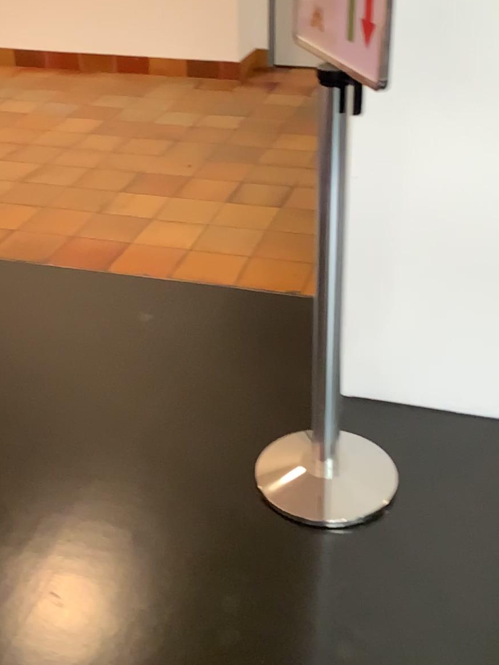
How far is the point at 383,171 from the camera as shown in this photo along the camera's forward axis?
7.33 ft

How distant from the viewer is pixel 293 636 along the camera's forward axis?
1.87 m

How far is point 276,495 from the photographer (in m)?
2.21

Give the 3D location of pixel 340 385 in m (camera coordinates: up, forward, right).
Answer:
(-0.14, 2.43, 0.24)

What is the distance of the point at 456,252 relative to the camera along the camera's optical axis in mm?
2297

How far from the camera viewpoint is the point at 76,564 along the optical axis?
6.71 ft

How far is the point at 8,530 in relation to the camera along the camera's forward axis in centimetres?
214

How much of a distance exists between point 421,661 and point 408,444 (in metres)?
0.68

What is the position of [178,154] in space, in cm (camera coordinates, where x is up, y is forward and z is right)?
(87, 436, -35)

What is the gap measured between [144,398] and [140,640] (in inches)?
33.9

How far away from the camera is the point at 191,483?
229cm

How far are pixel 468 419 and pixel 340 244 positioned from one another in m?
0.80

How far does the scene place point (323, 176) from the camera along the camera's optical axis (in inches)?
73.4

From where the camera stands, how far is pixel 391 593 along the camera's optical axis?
6.45ft

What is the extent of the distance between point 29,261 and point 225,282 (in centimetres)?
77

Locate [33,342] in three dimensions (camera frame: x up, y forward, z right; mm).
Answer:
(-31, 2873, -685)
